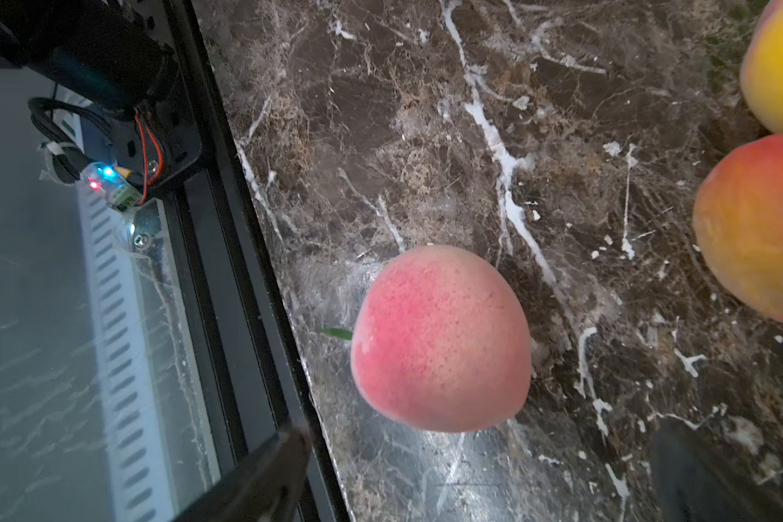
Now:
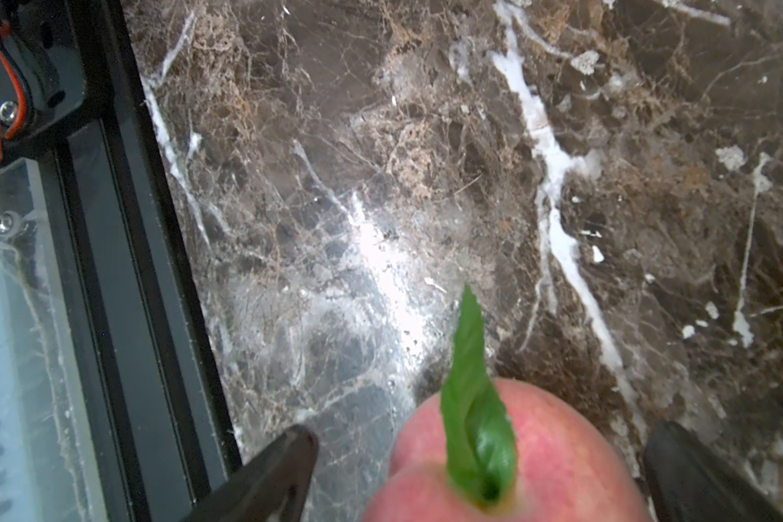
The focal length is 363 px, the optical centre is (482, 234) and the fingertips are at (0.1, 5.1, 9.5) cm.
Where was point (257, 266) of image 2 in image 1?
[315, 250]
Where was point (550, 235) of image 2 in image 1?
[506, 207]
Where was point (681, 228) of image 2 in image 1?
[586, 193]
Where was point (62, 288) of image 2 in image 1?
[179, 281]
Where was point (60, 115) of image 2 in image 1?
[183, 167]
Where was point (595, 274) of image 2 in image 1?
[535, 227]
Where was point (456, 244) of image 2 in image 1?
[447, 220]
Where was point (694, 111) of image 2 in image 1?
[588, 124]
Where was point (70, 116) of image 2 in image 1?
[190, 167]
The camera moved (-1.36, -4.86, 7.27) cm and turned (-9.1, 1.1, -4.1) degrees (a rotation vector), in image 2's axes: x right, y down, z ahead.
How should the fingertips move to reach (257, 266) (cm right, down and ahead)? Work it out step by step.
Match in image 1: (315, 250)
Lens distortion: small
Without the rotation = (315, 250) rotated by (9.1, -1.1, 4.1) degrees = (306, 180)
Shift in y = 180 - 266 = -86 px
Pixels from centre = 180 - 234 = -54 px
Depth = (focal length * move down - pixels from centre * move ahead) / shift = (363 * (-4.86) - (-54) * 7.27) / (-86) = (-1764.18 - (-392.58)) / (-86) = -1371.6 / (-86) = 15.9 cm
Right of the camera = (x - centre x) * depth / focal length = (257 - 482) * 15.9 / 363 = -9.9 cm
Down from the camera = (y - centre y) * depth / focal length = (266 - 234) * 15.9 / 363 = 1.4 cm
From the fingertips = (right, down, depth) - fingertips = (-9.9, 1.4, 15.9) - (0.1, 5.1, 9.5) = (-10.0, -3.7, 6.4) cm
Is that point where the fingertips would close? no
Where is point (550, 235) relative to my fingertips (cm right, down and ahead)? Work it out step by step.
Match in image 1: (506, 207)
Lens distortion: small
Without the rotation = (506, 207) rotated by (9.1, -1.1, 4.1) degrees = (504, 150)
Shift in y = 150 - 235 = -85 px
Pixels from centre = 150 - 234 = -84 px
Depth = (focal length * move down - pixels from centre * move ahead) / shift = (363 * (-4.86) - (-84) * 7.27) / (-85) = (-1764.18 - (-610.68)) / (-85) = -1153.5 / (-85) = 13.6 cm
Right of the camera = (x - centre x) * depth / focal length = (550 - 482) * 13.6 / 363 = 2.5 cm
Down from the camera = (y - centre y) * depth / focal length = (235 - 234) * 13.6 / 363 = 0.0 cm
From the fingertips = (right, down, depth) - fingertips = (2.5, 0.0, 13.6) - (0.1, 5.1, 9.5) = (2.4, -5.1, 4.1) cm
Is that point where the fingertips would close? no
